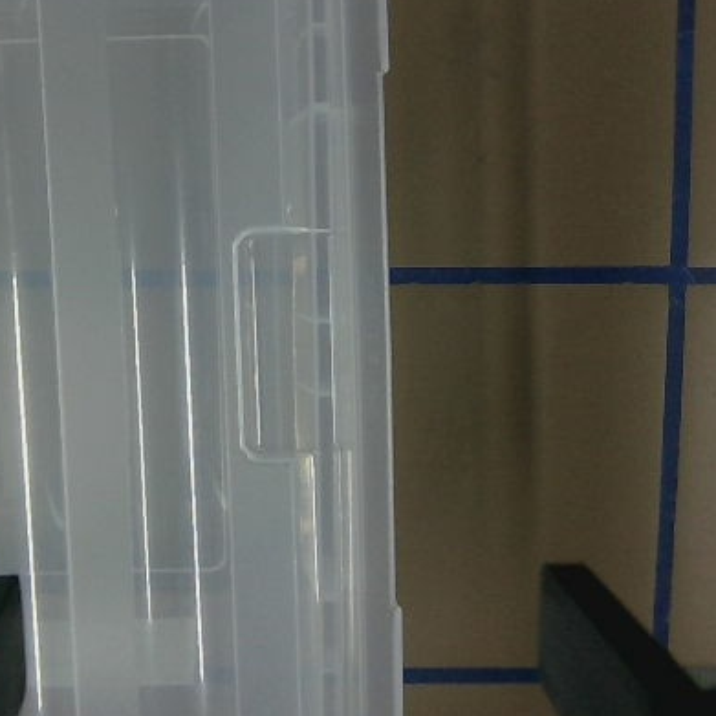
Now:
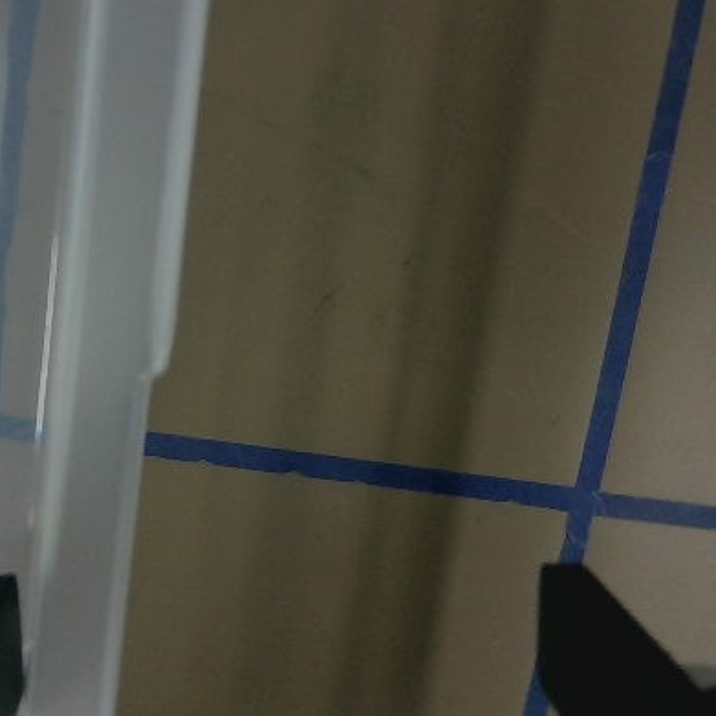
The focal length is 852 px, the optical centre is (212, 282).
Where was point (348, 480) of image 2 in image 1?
[513, 282]
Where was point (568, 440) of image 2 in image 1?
[659, 233]
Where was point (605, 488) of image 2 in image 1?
[691, 263]
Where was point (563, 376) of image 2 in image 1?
[647, 189]
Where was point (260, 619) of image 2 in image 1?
[467, 390]
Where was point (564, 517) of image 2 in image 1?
[667, 288]
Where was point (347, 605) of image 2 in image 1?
[525, 371]
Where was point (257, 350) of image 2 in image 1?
[438, 202]
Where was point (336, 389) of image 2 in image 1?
[495, 220]
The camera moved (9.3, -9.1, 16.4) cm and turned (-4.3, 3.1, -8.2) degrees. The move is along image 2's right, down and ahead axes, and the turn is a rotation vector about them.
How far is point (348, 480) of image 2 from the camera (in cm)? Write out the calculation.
Same point in image 1: (513, 282)
Lens distortion: small
Corrected for the turn = (513, 282) rotated by (4.3, -3.1, 8.2) degrees = (464, 258)
Disparity in y = 258 - 480 = -222 px
Pixels from centre = 258 - 282 = -24 px
Depth = (focal length · move down - pixels from centre · move ahead) / disparity = (852 · (-9.1) - (-24) · 16.4) / (-222) = (-7753.2 - (-393.6)) / (-222) = -7359.6 / (-222) = 33.2 cm
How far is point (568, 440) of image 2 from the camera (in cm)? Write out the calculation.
Same point in image 1: (659, 233)
Lens distortion: small
Corrected for the turn = (659, 233) rotated by (4.3, -3.1, 8.2) degrees = (610, 231)
Disparity in y = 231 - 440 = -209 px
Pixels from centre = 231 - 282 = -51 px
Depth = (focal length · move down - pixels from centre · move ahead) / disparity = (852 · (-9.1) - (-51) · 16.4) / (-209) = (-7753.2 - (-836.4)) / (-209) = -6916.8 / (-209) = 33.1 cm
